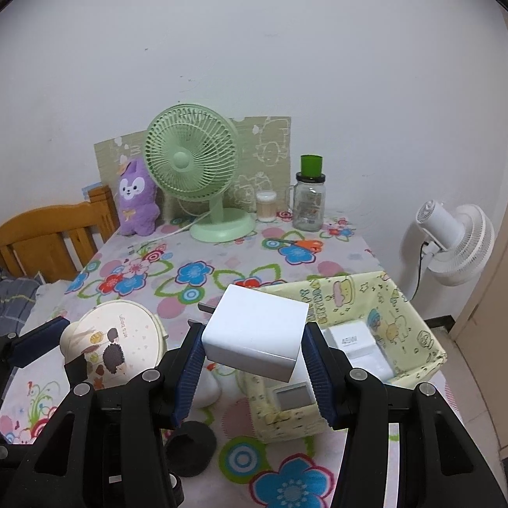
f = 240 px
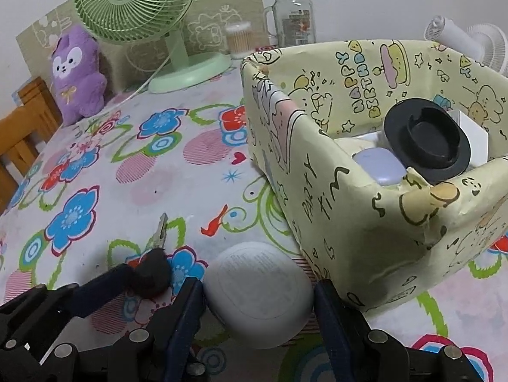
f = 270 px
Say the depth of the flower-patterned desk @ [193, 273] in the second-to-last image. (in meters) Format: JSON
{"result_m": 0.470}
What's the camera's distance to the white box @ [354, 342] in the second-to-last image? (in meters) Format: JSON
{"result_m": 0.275}
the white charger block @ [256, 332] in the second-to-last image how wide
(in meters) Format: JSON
{"result_m": 0.044}
